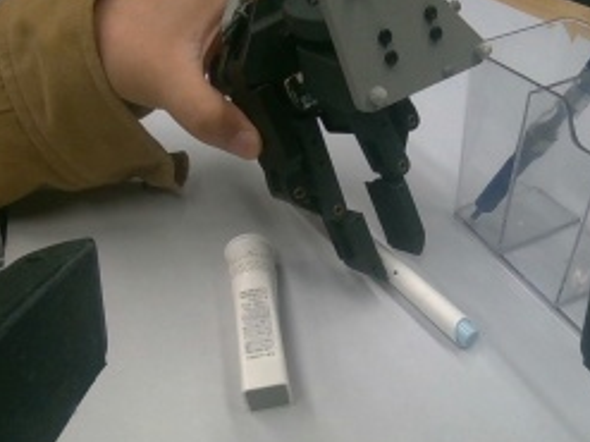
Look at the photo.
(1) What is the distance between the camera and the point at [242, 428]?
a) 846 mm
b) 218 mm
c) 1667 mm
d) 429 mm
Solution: b
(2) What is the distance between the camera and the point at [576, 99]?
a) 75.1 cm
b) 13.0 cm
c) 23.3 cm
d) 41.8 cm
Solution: c
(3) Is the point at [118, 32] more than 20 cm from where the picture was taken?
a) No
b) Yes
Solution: b
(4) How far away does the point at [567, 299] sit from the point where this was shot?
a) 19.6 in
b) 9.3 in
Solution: b
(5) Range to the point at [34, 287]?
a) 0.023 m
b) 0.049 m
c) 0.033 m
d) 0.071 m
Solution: d
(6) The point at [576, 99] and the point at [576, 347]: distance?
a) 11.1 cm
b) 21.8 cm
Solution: a
